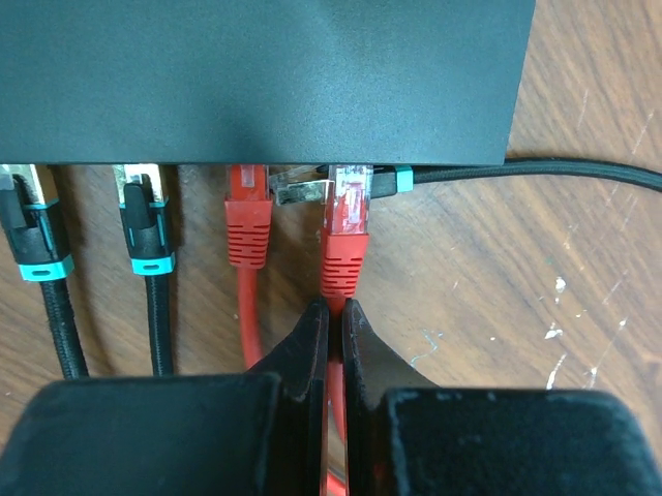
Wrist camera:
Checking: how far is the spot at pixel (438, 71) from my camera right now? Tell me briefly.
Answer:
Depth: 9.6 cm.
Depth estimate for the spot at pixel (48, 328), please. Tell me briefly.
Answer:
The depth is 13.4 cm.
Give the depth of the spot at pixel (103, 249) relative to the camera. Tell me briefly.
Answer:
Maybe 12.8 cm.
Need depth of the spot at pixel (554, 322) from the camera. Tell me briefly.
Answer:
I'd say 17.9 cm.
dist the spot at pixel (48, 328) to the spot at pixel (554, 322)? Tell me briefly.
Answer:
Around 19.8 cm, point to point.
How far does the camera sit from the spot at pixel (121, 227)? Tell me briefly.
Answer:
Somewhere near 12.6 cm.
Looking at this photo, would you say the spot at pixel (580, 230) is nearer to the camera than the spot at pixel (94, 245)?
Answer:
Nope.
